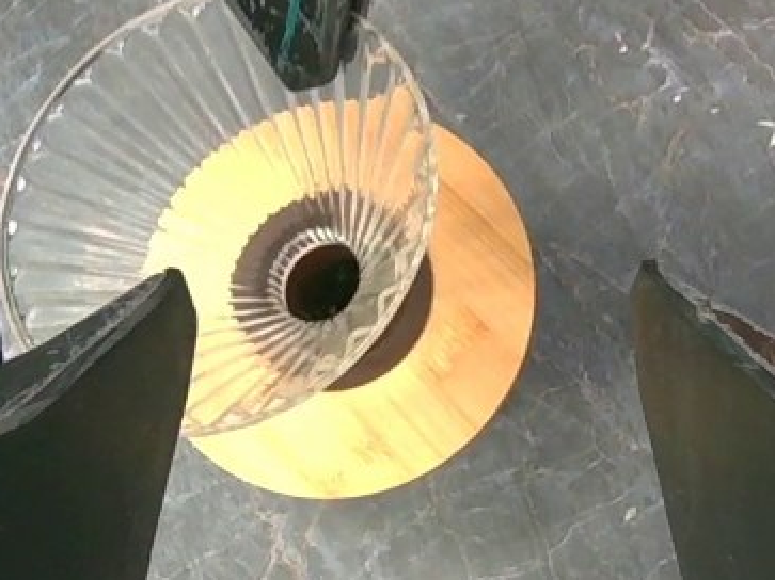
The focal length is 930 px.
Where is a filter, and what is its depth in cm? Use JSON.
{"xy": [208, 173], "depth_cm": 24.3}
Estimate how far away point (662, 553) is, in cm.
32.8
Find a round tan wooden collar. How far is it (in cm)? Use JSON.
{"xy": [402, 412], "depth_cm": 26.2}
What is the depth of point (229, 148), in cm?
24.2
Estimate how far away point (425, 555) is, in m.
0.338
